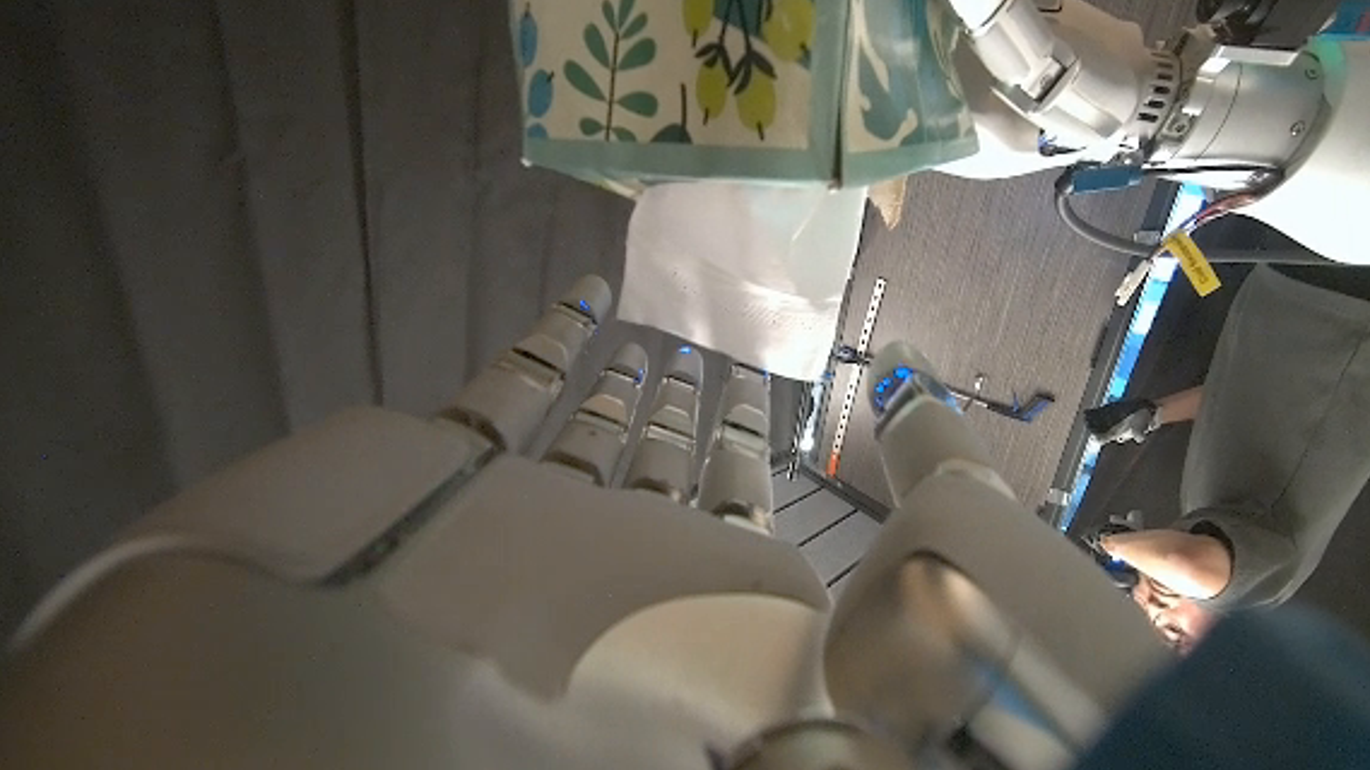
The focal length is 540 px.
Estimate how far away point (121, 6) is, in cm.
39.7
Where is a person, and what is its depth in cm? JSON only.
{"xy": [1308, 393], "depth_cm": 115.7}
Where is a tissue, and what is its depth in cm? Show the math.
Pixel: (735, 273)
Endpoints: (626, 247), (847, 287)
Size in pixels = sqrt((847 - 626)**2 + (287 - 247)**2) = 225 px
True size ~ 5.9 cm
Depth = focal length * true size / size in pixels = 540 * 5.9 / 225 = 14.2 cm
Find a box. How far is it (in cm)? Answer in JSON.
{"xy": [706, 32], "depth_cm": 11.0}
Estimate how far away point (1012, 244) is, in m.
1.845
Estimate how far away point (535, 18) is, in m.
0.136
